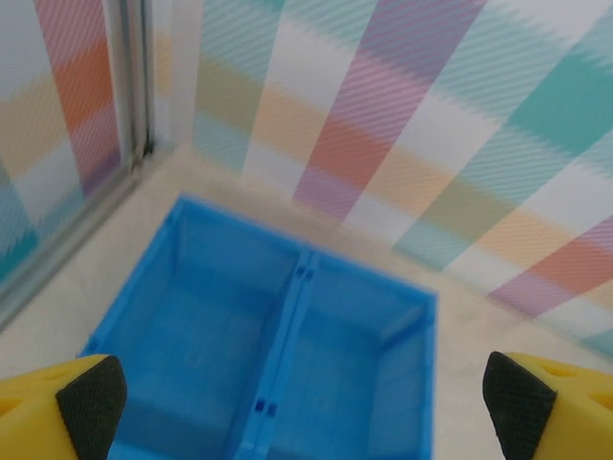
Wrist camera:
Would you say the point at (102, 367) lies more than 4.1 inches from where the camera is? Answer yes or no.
no
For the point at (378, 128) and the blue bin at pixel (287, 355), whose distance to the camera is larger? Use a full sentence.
Given the point at (378, 128) and the blue bin at pixel (287, 355), the farther one from the lens is the point at (378, 128).
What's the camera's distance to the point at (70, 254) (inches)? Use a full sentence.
The point at (70, 254) has a depth from the camera of 18.0 inches.
